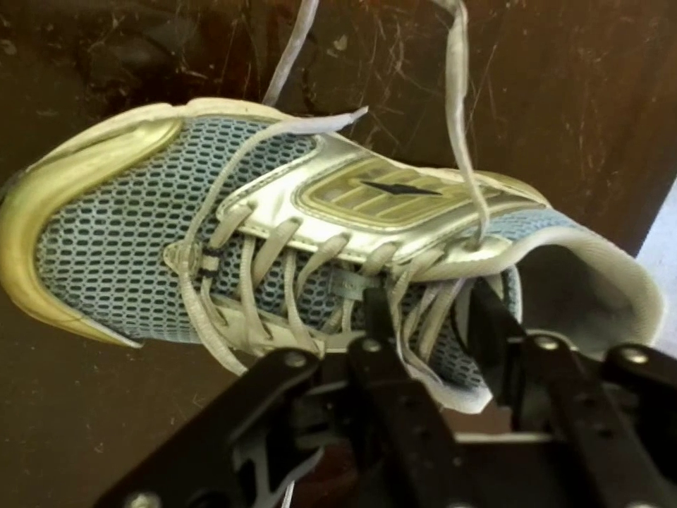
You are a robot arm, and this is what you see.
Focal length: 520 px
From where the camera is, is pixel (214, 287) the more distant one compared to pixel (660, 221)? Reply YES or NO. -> NO
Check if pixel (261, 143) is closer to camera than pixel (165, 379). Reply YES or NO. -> YES
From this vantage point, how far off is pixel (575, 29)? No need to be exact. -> Roughly 275 millimetres from the viewpoint.
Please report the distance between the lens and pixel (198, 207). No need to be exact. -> About 184 millimetres.
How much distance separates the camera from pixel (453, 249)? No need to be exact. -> The depth is 176 millimetres.
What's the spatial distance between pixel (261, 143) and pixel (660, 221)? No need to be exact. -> 1398 millimetres or so.
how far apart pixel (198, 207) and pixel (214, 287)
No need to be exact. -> Looks like 30 millimetres.
